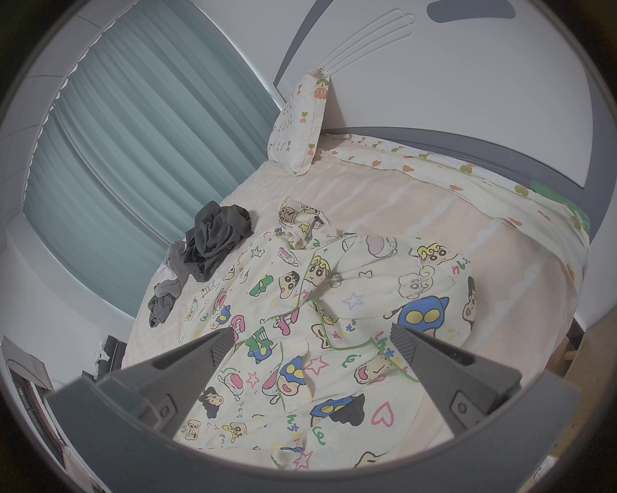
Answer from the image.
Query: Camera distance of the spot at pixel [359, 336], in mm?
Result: around 154 millimeters
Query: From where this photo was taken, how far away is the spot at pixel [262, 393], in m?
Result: around 0.157 meters
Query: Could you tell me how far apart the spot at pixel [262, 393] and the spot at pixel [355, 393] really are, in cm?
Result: around 11.4 centimeters
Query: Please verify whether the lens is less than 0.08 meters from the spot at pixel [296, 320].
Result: no
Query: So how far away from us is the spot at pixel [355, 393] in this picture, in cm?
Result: around 12.0 centimeters
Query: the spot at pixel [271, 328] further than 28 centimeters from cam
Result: no
